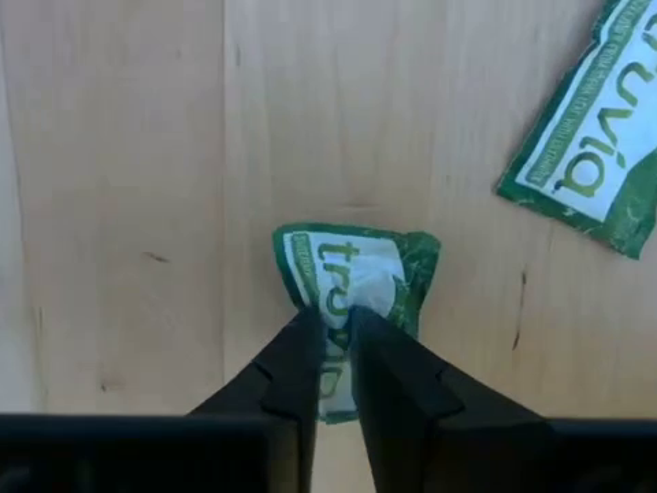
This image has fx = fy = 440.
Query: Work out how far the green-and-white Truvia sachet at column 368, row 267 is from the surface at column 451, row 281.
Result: 22 mm.
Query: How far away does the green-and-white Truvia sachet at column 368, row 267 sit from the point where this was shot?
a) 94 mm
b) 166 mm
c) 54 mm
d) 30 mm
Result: a)
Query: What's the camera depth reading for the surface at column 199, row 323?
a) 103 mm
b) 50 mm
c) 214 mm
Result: a)
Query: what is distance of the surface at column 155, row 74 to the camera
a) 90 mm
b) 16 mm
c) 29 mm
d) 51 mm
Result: a)
